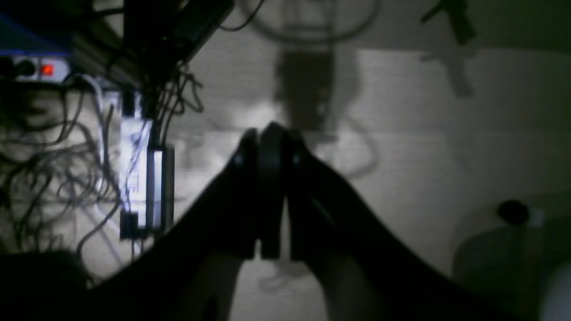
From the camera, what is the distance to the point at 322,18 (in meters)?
0.71

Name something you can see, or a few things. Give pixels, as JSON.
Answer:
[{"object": "power strip", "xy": [39, 70]}]

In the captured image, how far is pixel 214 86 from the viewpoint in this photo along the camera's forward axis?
0.69m

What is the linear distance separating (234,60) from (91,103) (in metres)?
0.33

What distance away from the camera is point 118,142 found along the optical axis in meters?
0.67

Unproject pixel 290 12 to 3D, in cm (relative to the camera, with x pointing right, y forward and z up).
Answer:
(1.1, 70.2, 33.5)

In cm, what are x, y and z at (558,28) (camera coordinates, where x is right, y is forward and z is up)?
(67.8, 77.6, 32.7)

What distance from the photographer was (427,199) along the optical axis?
2.485 ft

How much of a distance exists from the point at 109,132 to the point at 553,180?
1085mm

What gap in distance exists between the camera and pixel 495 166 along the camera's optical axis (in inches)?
30.51

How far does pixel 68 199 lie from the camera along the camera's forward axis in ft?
2.14

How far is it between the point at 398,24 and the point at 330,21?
0.544 feet

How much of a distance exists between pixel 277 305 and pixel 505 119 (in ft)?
2.42

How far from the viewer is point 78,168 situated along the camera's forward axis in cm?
65.3

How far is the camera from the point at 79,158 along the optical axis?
65.3 centimetres
